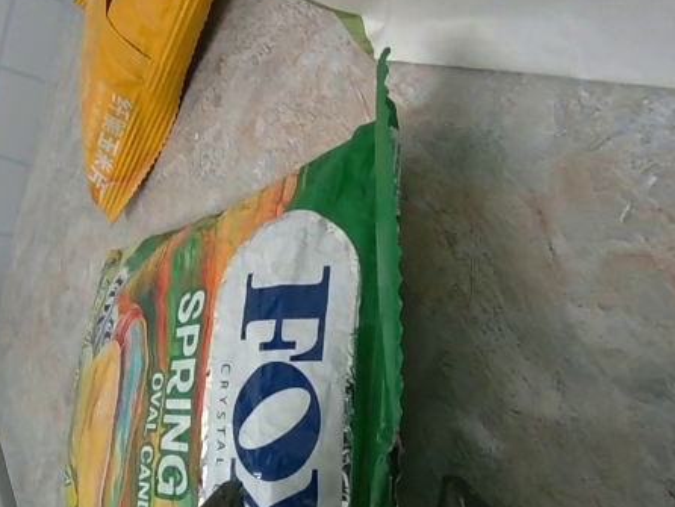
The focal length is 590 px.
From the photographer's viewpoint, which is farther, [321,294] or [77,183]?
[77,183]

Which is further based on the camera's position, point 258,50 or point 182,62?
point 182,62

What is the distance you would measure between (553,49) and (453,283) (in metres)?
0.043

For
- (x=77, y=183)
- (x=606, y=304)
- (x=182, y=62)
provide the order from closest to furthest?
1. (x=606, y=304)
2. (x=182, y=62)
3. (x=77, y=183)

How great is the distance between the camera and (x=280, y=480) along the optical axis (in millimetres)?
103

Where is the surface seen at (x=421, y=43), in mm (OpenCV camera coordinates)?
(17, -42, 121)

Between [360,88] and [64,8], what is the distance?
455 mm

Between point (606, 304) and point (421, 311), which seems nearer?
point (606, 304)

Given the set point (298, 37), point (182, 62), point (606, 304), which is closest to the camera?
point (606, 304)

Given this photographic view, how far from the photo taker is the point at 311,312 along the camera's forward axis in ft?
0.364

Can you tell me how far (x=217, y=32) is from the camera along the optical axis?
213 mm

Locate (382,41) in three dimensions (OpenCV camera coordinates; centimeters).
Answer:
(0.9, -4.5, 12.9)

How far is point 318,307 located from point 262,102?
9.0cm

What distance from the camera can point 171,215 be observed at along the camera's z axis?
221 mm

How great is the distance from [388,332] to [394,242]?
0.015 meters

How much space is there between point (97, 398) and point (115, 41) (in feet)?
0.421

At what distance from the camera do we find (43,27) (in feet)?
1.619

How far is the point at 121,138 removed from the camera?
234mm

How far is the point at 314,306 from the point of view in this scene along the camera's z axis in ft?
0.365

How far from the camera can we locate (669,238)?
8.3cm

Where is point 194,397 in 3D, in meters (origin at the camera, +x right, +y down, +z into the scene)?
(-0.030, 0.030, 0.122)

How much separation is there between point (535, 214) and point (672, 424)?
39mm

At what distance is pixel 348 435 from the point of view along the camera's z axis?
0.100 meters
